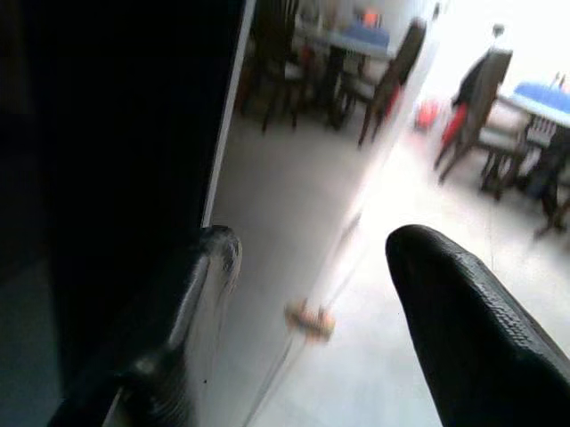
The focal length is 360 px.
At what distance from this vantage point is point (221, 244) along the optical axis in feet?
0.271

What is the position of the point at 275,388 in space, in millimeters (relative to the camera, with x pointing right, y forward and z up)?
(-23, 908, -454)

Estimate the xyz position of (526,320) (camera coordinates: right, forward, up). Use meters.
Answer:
(0.041, 0.060, -0.019)

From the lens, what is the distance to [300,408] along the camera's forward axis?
2.927ft

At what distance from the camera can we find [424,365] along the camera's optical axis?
0.084m

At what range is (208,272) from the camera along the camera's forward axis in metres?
0.075

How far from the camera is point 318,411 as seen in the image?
0.895 m

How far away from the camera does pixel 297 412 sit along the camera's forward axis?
0.887 m

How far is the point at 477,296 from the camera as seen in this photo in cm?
6.5

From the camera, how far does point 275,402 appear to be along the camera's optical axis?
0.891 meters

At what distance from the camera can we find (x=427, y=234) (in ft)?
0.305
